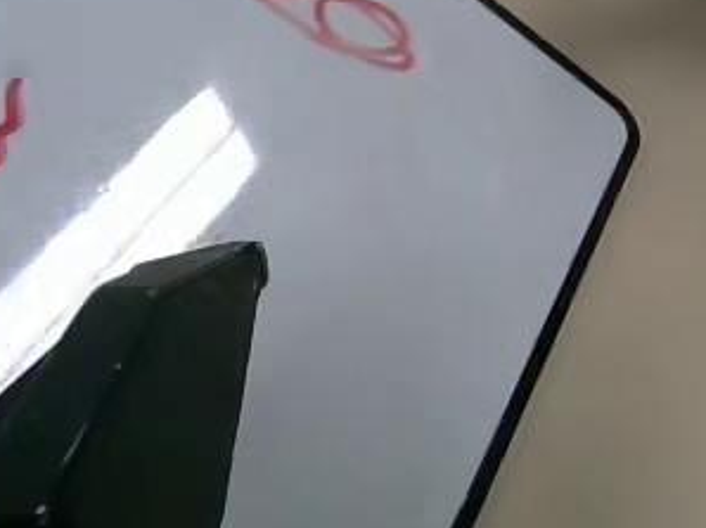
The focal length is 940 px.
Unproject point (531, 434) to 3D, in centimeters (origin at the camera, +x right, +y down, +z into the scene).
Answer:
(4.6, 4.3, 23.7)

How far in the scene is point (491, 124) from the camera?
0.27 meters

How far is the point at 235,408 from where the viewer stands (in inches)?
3.82

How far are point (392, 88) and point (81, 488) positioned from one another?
20.3 centimetres

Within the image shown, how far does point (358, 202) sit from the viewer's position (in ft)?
0.79

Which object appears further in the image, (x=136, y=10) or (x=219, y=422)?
(x=136, y=10)

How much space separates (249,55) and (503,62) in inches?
3.25

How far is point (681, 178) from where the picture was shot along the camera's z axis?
28.9 cm

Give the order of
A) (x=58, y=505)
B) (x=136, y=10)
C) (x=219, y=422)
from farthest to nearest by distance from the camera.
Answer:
1. (x=136, y=10)
2. (x=219, y=422)
3. (x=58, y=505)

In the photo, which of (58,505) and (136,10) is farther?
(136,10)

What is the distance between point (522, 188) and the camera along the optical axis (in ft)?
0.88

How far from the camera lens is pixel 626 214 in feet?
0.94

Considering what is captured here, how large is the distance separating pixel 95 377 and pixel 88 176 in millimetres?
143

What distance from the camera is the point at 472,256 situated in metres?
0.25

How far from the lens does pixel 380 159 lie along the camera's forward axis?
247 mm

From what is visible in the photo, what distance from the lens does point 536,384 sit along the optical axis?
0.813 feet

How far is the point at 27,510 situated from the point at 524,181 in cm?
22.1

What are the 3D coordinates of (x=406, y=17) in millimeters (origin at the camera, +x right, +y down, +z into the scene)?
(15, -71, 267)

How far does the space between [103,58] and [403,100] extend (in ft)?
0.26

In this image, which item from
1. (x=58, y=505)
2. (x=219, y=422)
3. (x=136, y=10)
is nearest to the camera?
(x=58, y=505)

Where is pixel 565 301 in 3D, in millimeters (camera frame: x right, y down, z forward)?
(60, 11, 260)

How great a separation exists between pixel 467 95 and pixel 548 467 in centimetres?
10.8
